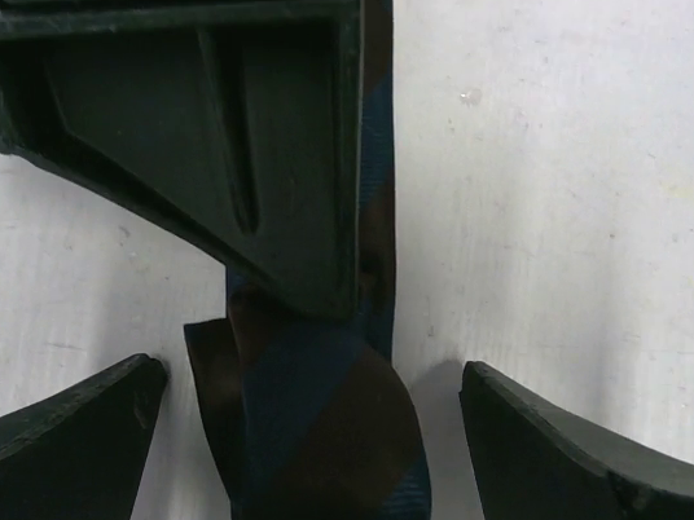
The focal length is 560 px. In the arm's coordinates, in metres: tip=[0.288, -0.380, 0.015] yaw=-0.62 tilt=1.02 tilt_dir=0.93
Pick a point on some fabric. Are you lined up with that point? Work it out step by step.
Fabric: pixel (308, 417)
Spot straight below the gripper: (307, 372)
Gap right in the picture ≈ 0.001 m
Gap up in the picture ≈ -0.009 m
Picture right, in the arm's axes = (cos(yaw), sin(yaw)) = (cos(-0.62), sin(-0.62)) = (0.814, -0.581)
Picture up, in the arm's axes = (-sin(yaw), cos(yaw)) = (0.581, 0.814)
Move = gap right × picture right + gap up × picture up = 0.001 × (0.814, -0.581) + (-0.009) × (0.581, 0.814) = (-0.004, -0.008) m
Target = tip + move = (0.288, -0.380) + (-0.004, -0.008) = (0.284, -0.388) m
Distance to move = √((-0.004)² + (-0.008)²) = 0.009 m
Lined up (within 0.02 m)? 0.009 < 0.02, so yes
